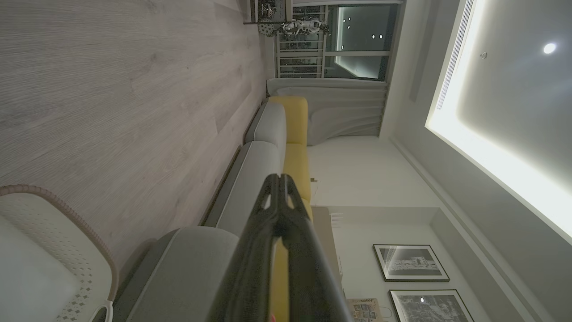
The surface at (503, 265): how much farther than the surface at (191, 22) in feet? Just the number. 2.8
Roughly how far is the surface at (503, 265) from the surface at (497, 244) in the actual scene in feet? Just the number. 0.8
What's the camera's distance to the surface at (420, 109) in feet? Just the number. 11.2
